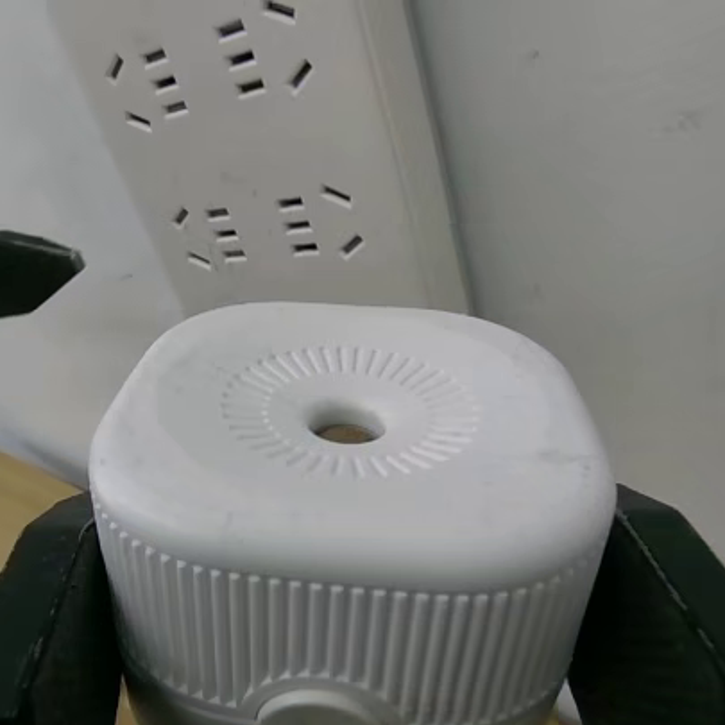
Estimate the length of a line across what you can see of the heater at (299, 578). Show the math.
True size ~ 4.9 cm
Opposite edges: (108, 578), (595, 578)
Size in pixels = 595 - 108 = 487 px
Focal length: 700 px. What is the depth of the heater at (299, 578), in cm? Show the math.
Distance from the camera = focal length * true size / size in pixels = 700 * 4.9 / 487 = 7.0 cm
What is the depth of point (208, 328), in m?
0.097
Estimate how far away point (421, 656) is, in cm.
6.5
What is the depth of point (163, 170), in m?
0.192
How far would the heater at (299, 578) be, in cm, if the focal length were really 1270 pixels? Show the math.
Distance from the camera = focal length * true size / size in pixels = 1270 * 4.9 / 487 = 12.8 cm
